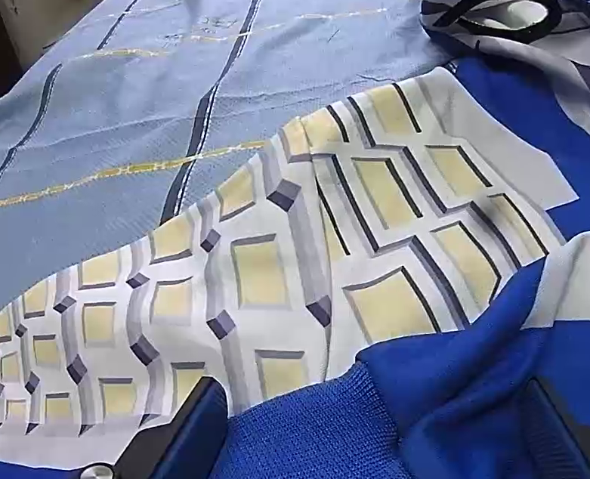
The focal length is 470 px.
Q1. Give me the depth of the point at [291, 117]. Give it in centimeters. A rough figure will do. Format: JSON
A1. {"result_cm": 23}

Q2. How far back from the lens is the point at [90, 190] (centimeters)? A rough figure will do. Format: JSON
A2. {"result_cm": 23}

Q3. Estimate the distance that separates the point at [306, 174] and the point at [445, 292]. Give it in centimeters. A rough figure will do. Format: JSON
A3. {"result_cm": 6}

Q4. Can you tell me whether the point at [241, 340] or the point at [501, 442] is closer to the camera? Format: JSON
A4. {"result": "point at [501, 442]"}

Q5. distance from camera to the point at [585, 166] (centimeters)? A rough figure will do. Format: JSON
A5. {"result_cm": 15}

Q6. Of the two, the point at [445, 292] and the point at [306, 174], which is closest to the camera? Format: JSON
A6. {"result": "point at [445, 292]"}

